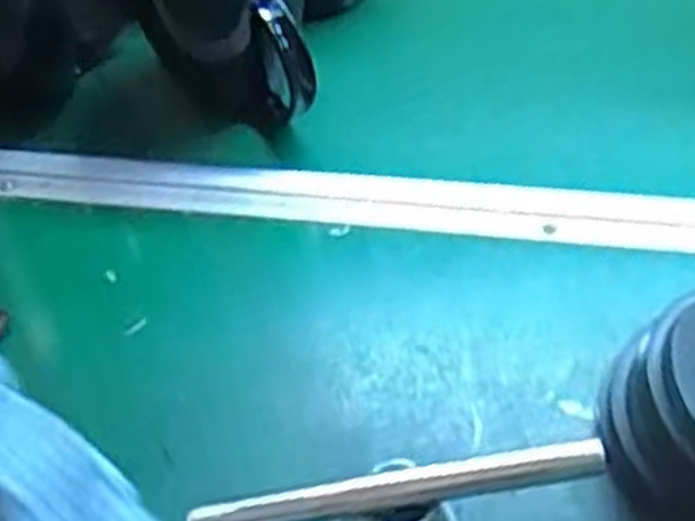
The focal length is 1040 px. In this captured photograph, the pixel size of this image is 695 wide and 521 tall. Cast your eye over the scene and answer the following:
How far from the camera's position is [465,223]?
27.95 inches

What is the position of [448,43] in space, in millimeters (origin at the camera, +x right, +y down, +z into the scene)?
(94, -203, 956)

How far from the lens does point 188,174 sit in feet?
2.424

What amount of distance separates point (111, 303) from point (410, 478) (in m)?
0.249

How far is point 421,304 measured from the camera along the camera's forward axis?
666 millimetres

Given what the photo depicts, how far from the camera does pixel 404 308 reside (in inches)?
26.12

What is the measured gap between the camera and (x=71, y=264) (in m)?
0.696

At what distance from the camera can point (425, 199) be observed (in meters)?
0.723

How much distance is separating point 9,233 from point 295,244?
199 mm

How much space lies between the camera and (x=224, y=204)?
733 mm

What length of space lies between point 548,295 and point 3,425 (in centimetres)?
38.6

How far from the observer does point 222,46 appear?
760mm

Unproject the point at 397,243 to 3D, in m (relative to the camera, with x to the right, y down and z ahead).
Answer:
(0.034, -0.012, 0.705)

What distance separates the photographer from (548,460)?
1.727 ft

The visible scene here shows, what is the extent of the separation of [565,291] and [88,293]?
0.305 meters

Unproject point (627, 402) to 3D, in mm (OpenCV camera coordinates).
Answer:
(158, 79, 599)

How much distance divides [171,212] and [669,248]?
34.0 centimetres

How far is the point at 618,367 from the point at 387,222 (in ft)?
0.637
